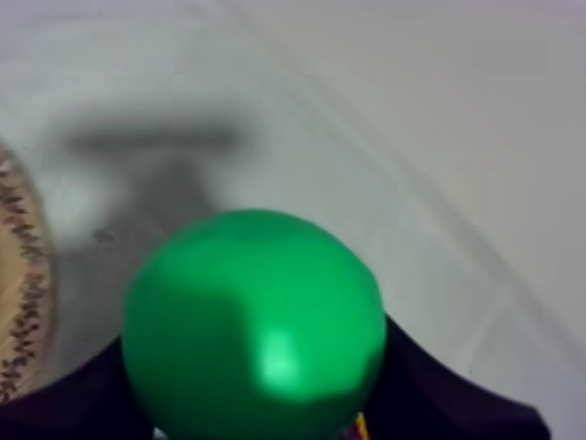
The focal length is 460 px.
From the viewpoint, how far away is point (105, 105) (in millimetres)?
362

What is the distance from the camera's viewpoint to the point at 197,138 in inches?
15.34

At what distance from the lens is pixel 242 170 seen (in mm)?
402

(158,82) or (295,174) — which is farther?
(295,174)

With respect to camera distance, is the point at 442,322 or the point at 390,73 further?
the point at 442,322

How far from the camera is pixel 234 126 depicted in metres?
0.403

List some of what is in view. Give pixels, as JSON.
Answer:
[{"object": "green pear", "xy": [259, 321]}]

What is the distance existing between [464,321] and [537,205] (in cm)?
15.5

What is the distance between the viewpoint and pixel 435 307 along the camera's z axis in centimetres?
46.9

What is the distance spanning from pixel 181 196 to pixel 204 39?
0.152 metres

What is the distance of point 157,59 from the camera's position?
0.382 metres

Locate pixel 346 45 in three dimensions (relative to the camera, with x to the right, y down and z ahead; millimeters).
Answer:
(50, -161, 396)

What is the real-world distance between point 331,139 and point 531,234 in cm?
24.6

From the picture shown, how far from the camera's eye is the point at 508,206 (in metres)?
0.444

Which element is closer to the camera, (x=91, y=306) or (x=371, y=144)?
(x=91, y=306)

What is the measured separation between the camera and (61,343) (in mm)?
329

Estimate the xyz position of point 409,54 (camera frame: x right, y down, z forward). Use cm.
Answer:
(10.3, -14.4, 37.0)

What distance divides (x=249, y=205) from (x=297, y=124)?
9.2cm
